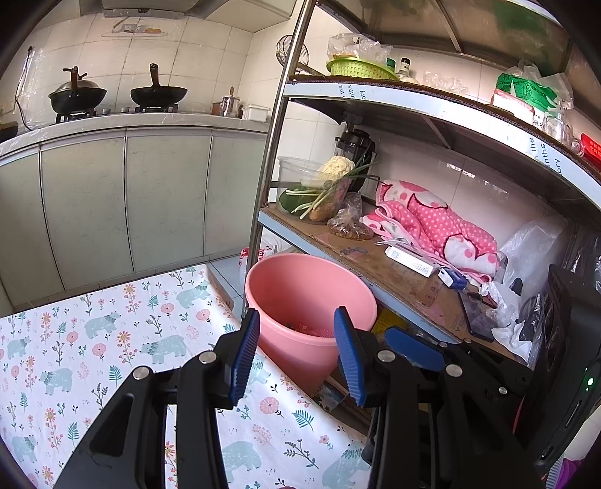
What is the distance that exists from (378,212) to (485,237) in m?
0.344

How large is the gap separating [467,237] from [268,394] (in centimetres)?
64.4

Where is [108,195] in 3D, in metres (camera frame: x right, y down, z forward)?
(-0.764, -0.241, 0.670)

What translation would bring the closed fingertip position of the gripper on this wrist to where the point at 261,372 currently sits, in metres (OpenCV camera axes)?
(-0.046, 0.108, 0.127)

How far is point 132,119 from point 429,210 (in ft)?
3.559

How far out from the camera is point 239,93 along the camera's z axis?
1.280 metres

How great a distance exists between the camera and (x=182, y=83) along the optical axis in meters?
1.017

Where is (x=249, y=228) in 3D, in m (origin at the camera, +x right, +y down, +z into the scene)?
(-0.284, -0.160, 1.319)

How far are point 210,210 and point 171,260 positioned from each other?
32.1 centimetres

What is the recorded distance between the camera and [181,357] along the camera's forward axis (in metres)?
0.249

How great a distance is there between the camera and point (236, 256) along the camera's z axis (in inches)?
53.00

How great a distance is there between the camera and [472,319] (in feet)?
1.200

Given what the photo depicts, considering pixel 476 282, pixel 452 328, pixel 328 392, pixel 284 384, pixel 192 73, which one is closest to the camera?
pixel 284 384

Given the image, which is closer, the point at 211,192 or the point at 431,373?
the point at 431,373

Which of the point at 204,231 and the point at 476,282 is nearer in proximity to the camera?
the point at 476,282

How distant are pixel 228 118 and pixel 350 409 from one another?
1149 mm

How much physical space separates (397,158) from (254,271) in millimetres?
665

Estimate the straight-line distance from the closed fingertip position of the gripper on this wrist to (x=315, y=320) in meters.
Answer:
0.401

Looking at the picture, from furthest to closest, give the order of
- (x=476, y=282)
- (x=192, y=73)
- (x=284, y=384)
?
(x=192, y=73), (x=476, y=282), (x=284, y=384)

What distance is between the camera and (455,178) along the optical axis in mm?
595

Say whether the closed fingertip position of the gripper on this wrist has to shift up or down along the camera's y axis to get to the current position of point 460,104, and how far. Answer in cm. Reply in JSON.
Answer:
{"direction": "up", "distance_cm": 29.5}

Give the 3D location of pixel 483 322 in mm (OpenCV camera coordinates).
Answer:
(393, 141, 363)

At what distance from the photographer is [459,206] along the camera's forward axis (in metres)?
0.608

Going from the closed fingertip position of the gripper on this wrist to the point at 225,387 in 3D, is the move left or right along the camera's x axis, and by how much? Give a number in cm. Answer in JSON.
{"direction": "left", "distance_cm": 2.5}

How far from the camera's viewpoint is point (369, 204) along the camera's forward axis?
81.7 cm

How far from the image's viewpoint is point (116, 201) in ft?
2.322

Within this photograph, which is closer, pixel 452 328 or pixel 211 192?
pixel 452 328
